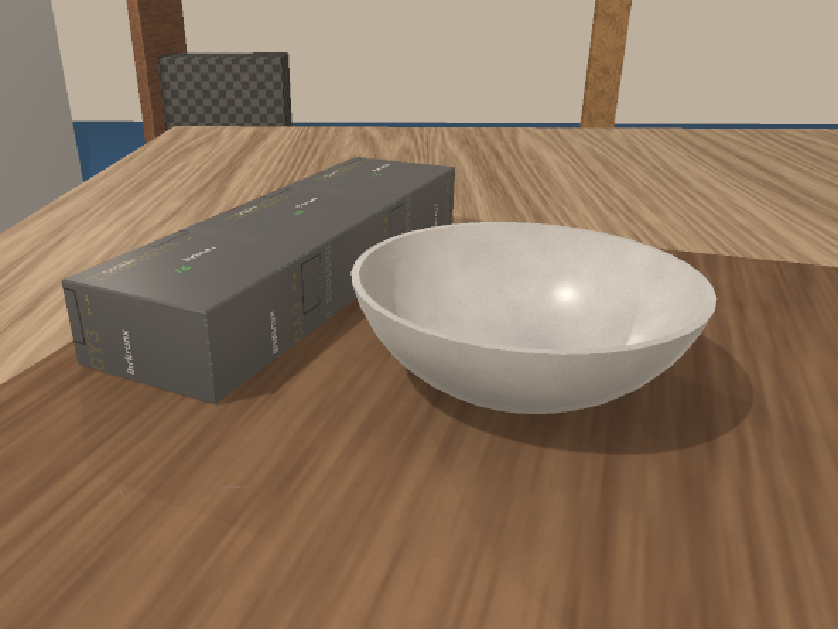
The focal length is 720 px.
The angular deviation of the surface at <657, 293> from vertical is 26 degrees.
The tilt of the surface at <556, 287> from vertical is 38 degrees.
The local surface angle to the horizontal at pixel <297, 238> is 0 degrees.
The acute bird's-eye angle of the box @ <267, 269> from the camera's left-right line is 67 degrees.
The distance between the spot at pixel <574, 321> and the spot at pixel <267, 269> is 137 mm.
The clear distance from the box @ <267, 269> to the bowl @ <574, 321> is 28 mm.
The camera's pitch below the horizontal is 24 degrees.
